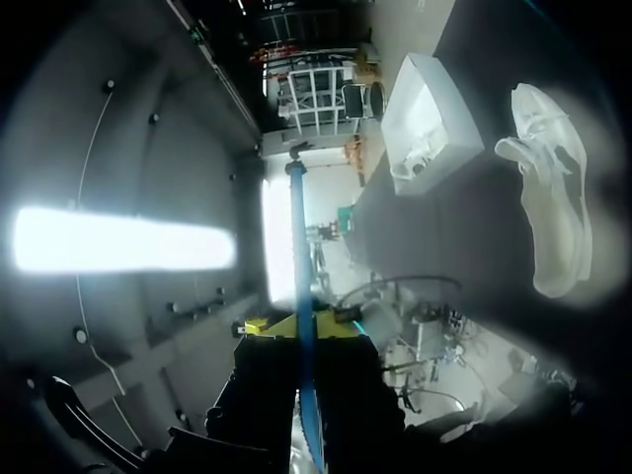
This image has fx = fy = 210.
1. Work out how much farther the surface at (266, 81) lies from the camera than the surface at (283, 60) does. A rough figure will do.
~1.8 meters
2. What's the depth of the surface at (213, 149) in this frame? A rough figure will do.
~3.3 meters
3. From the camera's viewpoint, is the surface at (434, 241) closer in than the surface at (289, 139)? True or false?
true
